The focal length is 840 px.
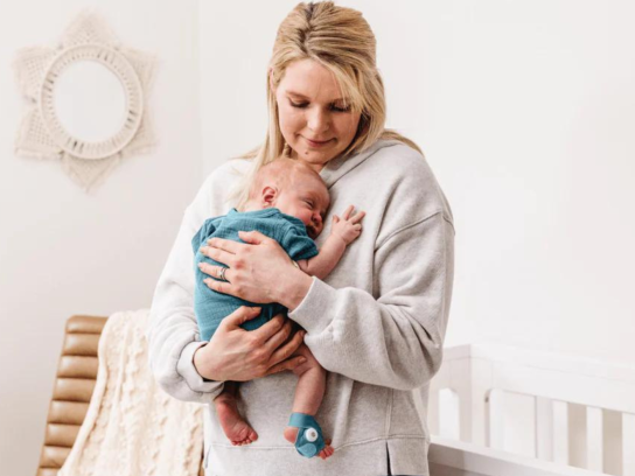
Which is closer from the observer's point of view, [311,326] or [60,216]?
[311,326]

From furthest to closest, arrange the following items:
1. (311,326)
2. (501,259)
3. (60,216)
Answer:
(60,216) > (501,259) > (311,326)

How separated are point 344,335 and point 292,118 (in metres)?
0.33

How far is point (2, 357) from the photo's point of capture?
96.8 inches

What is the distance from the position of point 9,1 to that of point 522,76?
146 cm

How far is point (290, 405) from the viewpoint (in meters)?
1.14

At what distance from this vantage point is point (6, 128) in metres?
2.44

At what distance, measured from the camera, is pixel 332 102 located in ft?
3.80

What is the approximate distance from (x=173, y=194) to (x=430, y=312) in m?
1.94

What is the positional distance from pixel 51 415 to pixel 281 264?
4.48 feet

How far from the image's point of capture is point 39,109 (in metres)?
2.50

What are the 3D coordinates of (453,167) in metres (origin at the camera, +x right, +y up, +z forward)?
(0.36, 0.19, 2.25)

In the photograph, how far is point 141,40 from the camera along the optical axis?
2792 millimetres

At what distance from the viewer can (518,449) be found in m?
2.09

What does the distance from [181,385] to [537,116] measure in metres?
1.27

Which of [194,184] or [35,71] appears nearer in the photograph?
[35,71]

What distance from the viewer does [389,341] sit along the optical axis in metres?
1.06

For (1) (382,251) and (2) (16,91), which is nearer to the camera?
(1) (382,251)

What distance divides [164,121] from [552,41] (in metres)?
1.38

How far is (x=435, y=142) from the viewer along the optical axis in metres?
2.28

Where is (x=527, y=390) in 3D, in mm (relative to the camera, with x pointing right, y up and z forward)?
(512, -372, 2041)

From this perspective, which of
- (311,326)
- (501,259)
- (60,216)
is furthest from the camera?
(60,216)

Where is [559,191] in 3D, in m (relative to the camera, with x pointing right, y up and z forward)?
(0.59, 0.11, 2.03)
